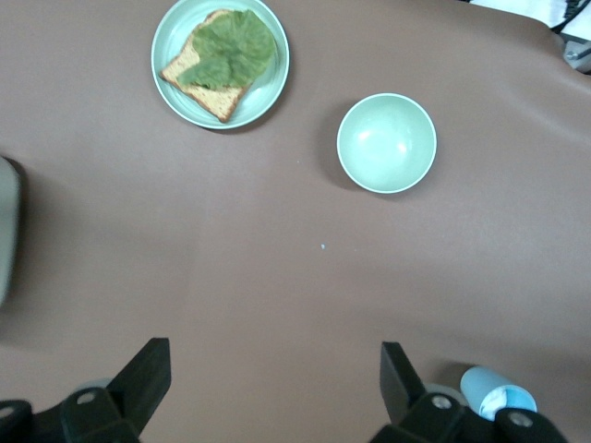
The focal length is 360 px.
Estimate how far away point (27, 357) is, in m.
0.57
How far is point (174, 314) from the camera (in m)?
0.56
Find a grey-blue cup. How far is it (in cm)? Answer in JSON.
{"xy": [489, 392], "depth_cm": 46.9}
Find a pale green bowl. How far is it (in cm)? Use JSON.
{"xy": [386, 138], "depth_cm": 52.3}
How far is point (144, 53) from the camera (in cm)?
53.7
